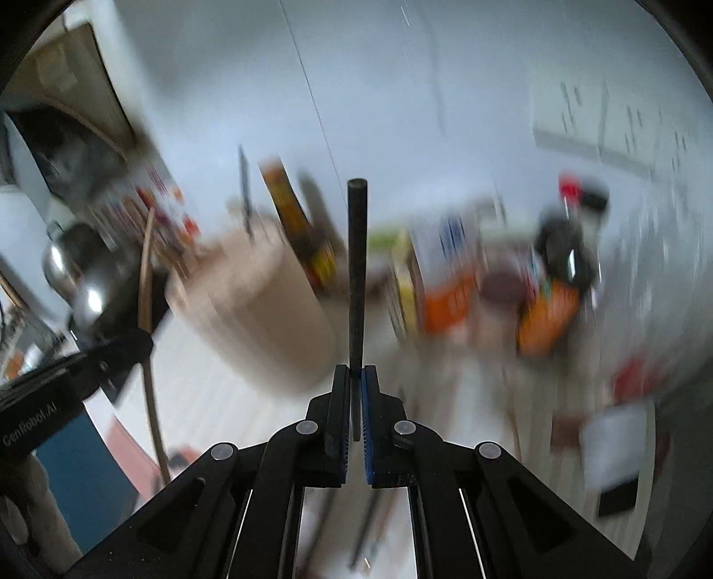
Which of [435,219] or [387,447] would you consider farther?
[435,219]

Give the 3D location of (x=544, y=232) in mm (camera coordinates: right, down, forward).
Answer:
(217, -79, 254)

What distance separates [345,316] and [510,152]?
333mm

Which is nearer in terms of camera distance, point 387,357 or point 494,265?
point 494,265

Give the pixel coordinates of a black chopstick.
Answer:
(358, 267)

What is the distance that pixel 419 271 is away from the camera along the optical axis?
267mm

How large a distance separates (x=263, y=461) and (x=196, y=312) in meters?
0.200

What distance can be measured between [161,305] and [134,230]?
0.414 m

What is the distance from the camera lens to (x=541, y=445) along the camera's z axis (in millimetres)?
243

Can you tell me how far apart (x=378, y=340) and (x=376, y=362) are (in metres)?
0.035

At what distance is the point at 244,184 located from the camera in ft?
1.383

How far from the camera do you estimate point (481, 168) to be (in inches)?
10.79

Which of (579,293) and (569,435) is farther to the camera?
(569,435)

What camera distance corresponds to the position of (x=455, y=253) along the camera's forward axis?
0.265m

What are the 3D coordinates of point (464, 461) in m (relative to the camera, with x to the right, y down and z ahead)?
(0.032, 0.047, 0.067)

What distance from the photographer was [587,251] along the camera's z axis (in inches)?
7.22

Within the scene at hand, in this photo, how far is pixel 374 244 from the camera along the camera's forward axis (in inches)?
12.64

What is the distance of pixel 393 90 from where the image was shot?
23.4cm
